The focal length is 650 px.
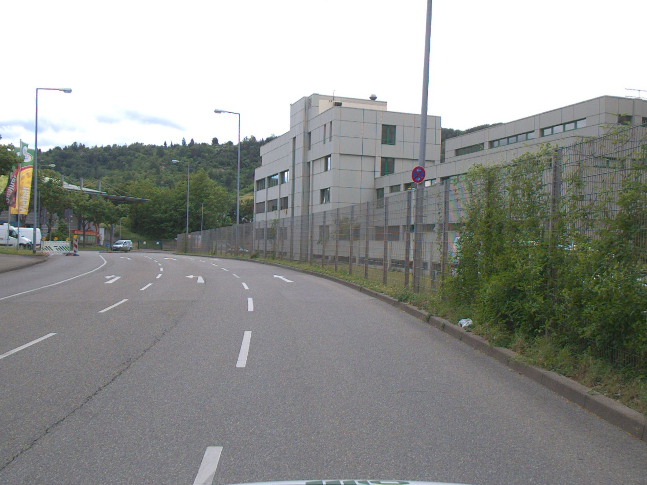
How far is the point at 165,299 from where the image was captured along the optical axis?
56.0ft

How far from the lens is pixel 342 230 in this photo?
2593 centimetres

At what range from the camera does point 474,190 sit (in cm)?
1196

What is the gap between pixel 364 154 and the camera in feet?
240

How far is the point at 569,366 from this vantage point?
7105mm

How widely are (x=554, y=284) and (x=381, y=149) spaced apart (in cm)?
6633

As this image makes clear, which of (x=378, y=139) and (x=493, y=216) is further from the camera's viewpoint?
(x=378, y=139)

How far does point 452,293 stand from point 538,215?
13.9ft

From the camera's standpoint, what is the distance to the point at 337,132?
72.2 meters

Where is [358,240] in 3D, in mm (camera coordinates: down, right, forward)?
(-61, 1225, 23116)

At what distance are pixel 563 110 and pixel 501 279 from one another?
46.0 metres

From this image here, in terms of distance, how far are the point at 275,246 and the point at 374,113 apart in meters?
36.5

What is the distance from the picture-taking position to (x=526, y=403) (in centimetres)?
620

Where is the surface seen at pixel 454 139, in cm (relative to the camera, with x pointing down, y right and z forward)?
(-1009, 1347, 6708)

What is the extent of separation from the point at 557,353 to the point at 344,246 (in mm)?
17941

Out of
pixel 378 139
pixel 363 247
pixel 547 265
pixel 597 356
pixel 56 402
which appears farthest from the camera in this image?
pixel 378 139

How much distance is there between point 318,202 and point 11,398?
71.2m

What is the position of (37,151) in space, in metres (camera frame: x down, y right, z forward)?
(-6.11, -20.08, 45.88)

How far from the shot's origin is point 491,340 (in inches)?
365

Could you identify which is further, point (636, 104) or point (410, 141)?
point (410, 141)

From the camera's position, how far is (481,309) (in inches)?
400

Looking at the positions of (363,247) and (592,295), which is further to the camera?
(363,247)

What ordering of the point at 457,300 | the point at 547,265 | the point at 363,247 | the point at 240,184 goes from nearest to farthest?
the point at 547,265 → the point at 457,300 → the point at 363,247 → the point at 240,184
